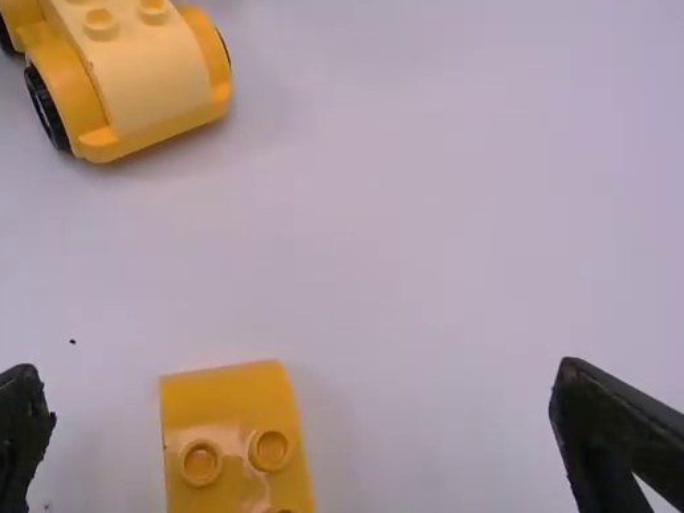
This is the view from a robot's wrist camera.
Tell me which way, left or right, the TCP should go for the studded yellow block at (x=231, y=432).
left
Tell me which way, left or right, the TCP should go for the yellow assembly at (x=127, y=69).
left
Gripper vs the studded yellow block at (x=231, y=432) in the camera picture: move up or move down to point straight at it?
down
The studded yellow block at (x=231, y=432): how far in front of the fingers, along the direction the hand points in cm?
1.3 cm
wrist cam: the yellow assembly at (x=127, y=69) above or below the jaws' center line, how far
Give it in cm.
4.2 cm up
